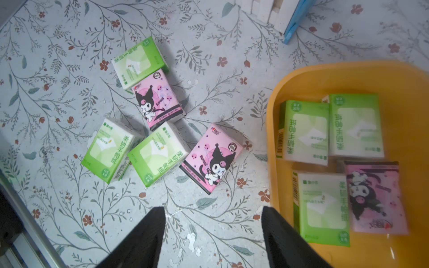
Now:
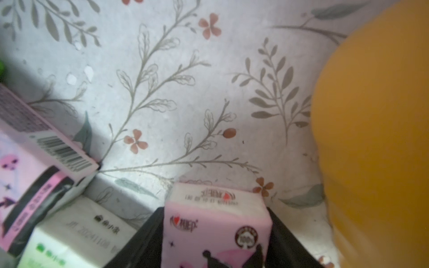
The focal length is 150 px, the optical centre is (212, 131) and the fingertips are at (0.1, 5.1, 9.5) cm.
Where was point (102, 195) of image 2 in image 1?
[180, 127]
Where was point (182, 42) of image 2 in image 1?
[232, 82]
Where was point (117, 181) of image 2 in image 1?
[189, 123]
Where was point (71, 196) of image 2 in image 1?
[176, 118]
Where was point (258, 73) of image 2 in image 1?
[256, 101]
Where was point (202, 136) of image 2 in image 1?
[229, 116]
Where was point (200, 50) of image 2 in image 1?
[237, 87]
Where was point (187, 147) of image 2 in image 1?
[221, 119]
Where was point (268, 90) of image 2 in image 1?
[258, 107]
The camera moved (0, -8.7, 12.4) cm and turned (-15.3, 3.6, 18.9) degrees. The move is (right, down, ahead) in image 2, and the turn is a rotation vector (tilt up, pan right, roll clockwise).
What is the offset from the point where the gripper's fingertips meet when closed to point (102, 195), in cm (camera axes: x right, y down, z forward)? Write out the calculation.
Same point in image 1: (180, 127)
Lens distortion: small
Without the rotation = (180, 127) rotated by (15.3, -3.6, -18.9) degrees = (163, 99)
Shift in y = 99 - 195 = -96 px
Pixels from centre = 99 - 131 = -32 px
Depth = (focal length * move down - pixels from centre * move ahead) / shift = (150 * (-8.7) - (-32) * 12.4) / (-96) = (-1305 - (-396.8)) / (-96) = -908.2 / (-96) = 9.5 cm
Right of the camera ~ -7.0 cm
Down from the camera ~ 3.7 cm
Offset = (right, down, depth) - fingertips = (-7.0, 3.7, 9.5) - (0.1, 5.1, 9.5) = (-7.1, -1.4, 0.0) cm
If I closed now, would that point be between the fingertips? no
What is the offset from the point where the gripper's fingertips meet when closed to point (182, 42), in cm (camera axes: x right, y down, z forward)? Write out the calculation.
Same point in image 1: (232, 82)
Lens distortion: small, but non-square pixels can throw off triangulation
Estimated depth ~ 8.3 cm
Right of the camera ~ -1.7 cm
Down from the camera ~ -4.6 cm
Offset = (right, down, depth) - fingertips = (-1.7, -4.6, 8.3) - (0.1, 5.1, 9.5) = (-1.8, -9.7, -1.2) cm
If I closed now, would that point be between the fingertips? no
